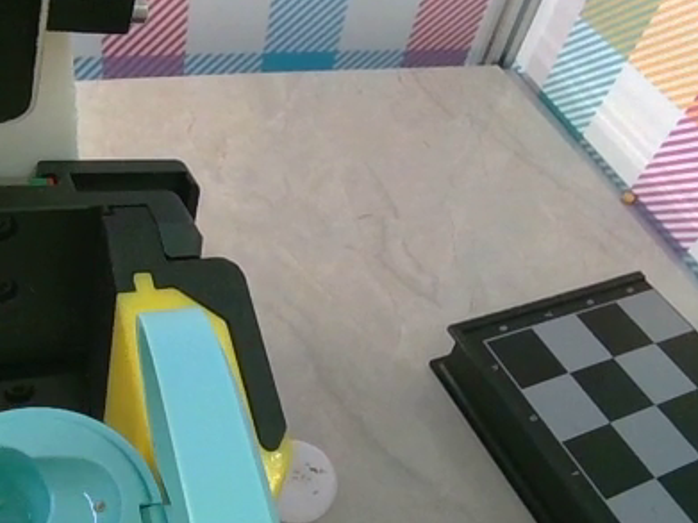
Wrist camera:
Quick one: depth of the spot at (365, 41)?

82.3 centimetres

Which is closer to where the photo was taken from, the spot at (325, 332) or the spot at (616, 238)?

the spot at (325, 332)

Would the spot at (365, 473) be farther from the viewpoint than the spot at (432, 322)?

no

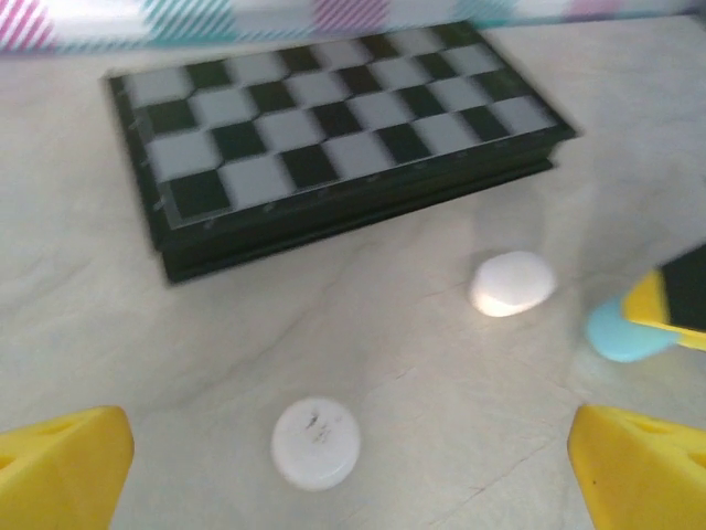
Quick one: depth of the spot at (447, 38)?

42.5 centimetres

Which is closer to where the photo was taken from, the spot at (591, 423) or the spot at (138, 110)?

the spot at (591, 423)

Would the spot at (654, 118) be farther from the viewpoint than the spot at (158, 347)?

yes

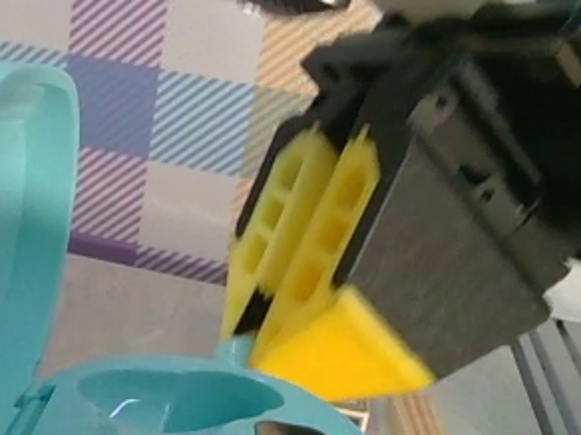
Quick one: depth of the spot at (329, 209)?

18.1 centimetres

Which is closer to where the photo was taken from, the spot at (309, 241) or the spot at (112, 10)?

the spot at (309, 241)

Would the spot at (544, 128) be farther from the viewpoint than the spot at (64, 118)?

yes

